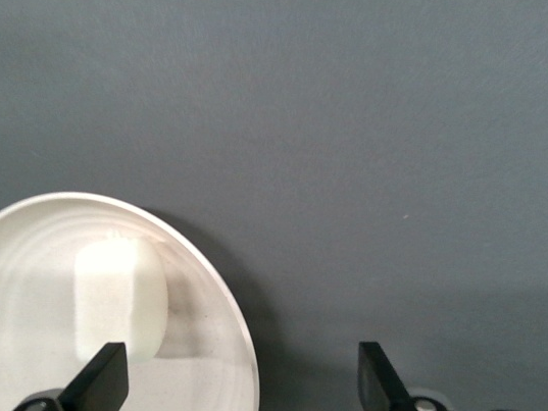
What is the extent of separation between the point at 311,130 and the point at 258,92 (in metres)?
0.033

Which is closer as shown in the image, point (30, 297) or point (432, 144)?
point (432, 144)

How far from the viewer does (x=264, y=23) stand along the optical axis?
200 millimetres

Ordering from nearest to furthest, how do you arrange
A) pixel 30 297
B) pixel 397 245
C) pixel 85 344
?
pixel 85 344 < pixel 397 245 < pixel 30 297

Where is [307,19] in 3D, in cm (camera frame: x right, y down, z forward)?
(1.6, -9.1, 19.6)

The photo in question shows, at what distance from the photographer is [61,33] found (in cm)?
21.8

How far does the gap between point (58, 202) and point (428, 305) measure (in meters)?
0.202

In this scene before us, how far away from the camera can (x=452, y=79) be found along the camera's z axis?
0.189 meters

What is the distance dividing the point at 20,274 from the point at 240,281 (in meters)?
0.133

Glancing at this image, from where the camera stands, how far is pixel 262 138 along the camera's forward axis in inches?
8.09

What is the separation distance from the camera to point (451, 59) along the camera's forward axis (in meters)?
0.188

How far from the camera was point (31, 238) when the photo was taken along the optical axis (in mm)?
221

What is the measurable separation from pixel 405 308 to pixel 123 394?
0.138 meters

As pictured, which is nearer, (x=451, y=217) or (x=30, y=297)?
(x=451, y=217)

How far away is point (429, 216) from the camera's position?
0.196 m

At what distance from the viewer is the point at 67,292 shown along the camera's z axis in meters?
0.229

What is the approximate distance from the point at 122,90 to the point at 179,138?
0.042 meters

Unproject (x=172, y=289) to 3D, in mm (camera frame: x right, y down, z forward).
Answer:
(-57, 47, 218)

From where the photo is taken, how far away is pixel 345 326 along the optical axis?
0.683ft

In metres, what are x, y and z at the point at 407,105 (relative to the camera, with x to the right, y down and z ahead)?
(0.064, -0.048, 0.193)

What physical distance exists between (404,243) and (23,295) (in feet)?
0.725

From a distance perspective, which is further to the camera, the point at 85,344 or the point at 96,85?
the point at 96,85

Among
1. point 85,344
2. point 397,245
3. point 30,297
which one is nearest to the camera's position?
point 85,344
